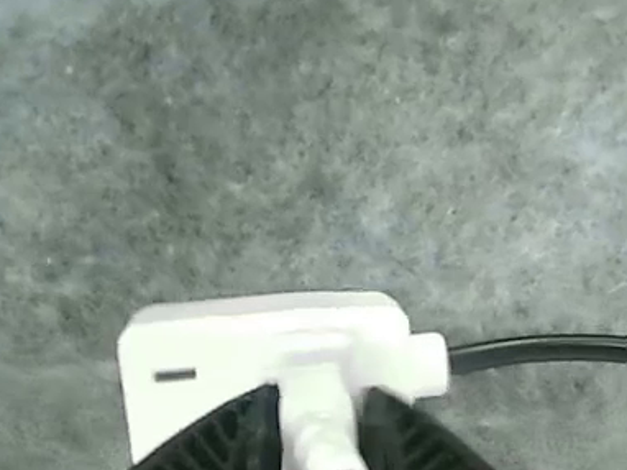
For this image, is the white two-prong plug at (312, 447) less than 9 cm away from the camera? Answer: Nope
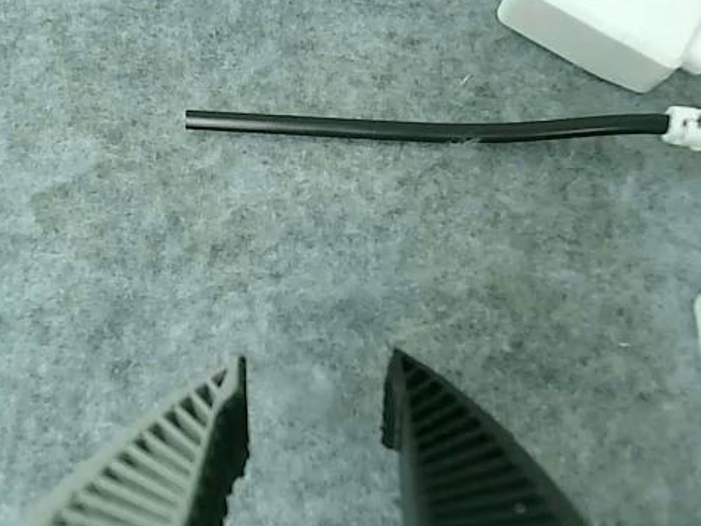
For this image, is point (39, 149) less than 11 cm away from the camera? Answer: Nope
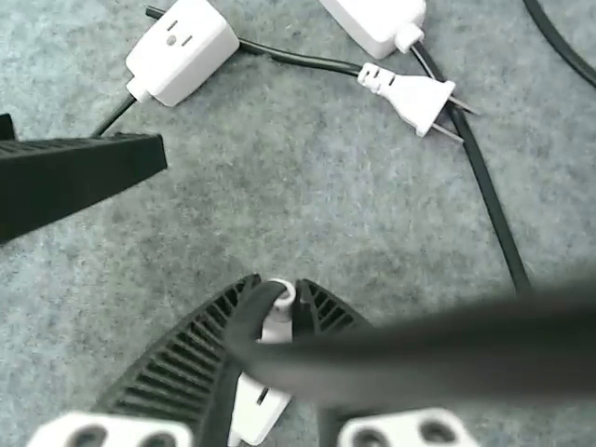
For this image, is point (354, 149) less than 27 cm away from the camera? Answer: Yep
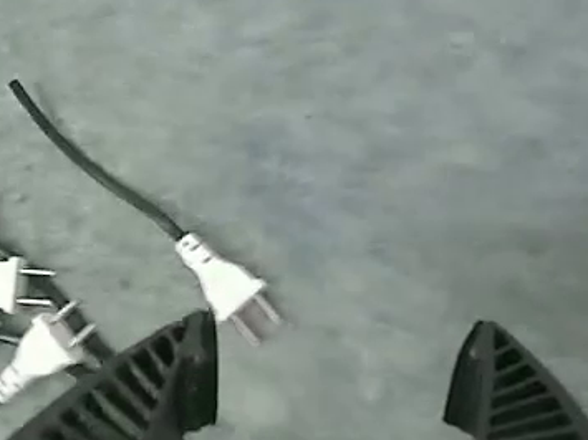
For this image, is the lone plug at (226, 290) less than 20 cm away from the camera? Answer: Nope
